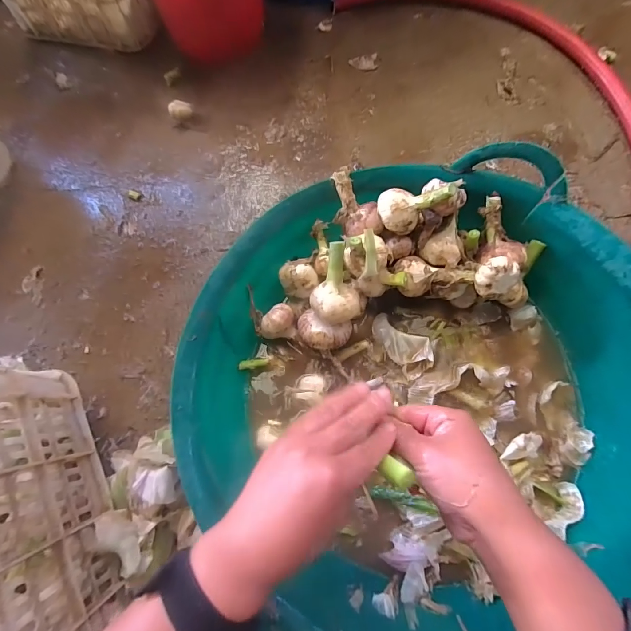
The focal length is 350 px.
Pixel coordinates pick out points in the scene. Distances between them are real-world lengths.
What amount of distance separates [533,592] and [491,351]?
12.83 inches

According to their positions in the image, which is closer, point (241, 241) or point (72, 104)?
point (241, 241)

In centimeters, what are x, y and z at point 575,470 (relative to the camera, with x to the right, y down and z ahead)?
(32.5, 19.4, 44.1)

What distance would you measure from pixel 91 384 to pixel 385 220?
52.7cm

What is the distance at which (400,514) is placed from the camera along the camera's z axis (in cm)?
42.3

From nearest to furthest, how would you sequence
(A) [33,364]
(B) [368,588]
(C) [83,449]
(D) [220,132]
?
(B) [368,588], (C) [83,449], (A) [33,364], (D) [220,132]

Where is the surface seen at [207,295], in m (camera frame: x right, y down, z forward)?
(-0.129, -0.024, 0.421)

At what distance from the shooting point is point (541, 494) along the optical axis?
17.02 inches

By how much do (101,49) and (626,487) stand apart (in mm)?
1261

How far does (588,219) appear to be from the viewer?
42.4 centimetres

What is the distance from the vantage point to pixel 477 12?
2.597 ft

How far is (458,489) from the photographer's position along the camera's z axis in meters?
0.24

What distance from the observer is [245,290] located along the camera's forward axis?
0.46 meters

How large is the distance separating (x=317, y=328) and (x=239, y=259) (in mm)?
131

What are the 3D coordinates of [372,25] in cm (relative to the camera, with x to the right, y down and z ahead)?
(13.4, -67.9, 82.5)

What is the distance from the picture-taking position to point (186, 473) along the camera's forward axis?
36.7cm

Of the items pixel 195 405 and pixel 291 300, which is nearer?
pixel 195 405

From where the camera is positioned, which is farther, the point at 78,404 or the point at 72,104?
the point at 72,104

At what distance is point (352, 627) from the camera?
13.06 inches

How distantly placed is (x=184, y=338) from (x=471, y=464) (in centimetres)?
31.2

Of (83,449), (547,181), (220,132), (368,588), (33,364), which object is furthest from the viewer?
(220,132)

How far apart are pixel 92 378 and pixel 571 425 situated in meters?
0.71

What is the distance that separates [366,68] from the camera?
0.78 m
